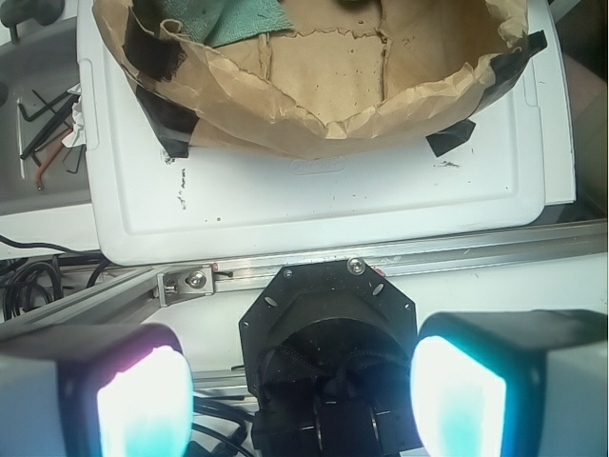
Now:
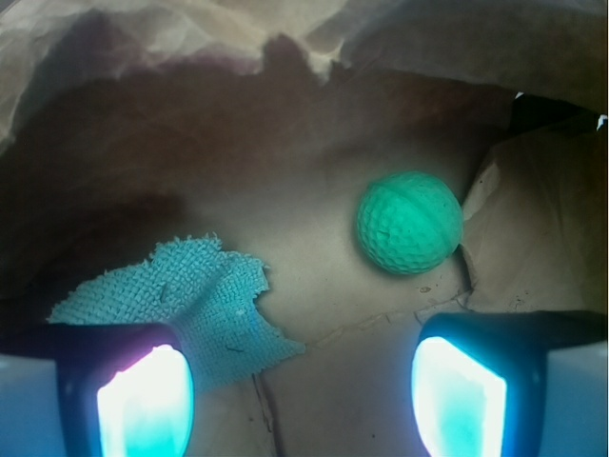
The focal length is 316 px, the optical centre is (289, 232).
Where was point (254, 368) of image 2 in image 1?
[268, 28]
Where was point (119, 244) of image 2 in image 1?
out of view
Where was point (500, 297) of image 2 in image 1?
[397, 33]
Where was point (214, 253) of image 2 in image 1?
out of view
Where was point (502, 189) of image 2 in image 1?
out of view
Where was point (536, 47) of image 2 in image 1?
out of view
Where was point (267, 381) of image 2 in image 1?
[272, 38]
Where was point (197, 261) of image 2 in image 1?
out of view
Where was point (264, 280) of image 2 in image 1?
out of view
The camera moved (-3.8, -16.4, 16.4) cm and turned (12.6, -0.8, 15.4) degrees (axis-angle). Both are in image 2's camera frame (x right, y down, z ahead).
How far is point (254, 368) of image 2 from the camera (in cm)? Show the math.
Same point in image 1: (268, 28)
Lens distortion: too large to triangulate
Estimated depth ≈ 13.4 cm
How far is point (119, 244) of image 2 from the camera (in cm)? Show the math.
Same point in image 1: out of view, so can't triangulate
Estimated depth ≈ 14.2 cm
